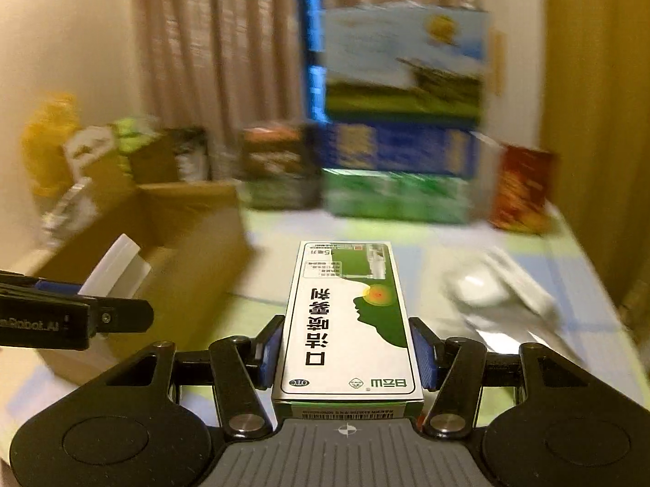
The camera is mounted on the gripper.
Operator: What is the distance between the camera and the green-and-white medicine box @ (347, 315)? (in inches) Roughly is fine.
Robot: ~5 inches
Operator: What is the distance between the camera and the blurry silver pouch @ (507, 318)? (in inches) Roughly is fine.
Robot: ~13 inches
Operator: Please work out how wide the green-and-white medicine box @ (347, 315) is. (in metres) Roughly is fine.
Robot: ~0.05 metres
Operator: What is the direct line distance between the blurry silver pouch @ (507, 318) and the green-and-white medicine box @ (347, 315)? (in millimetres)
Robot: ~277 millimetres
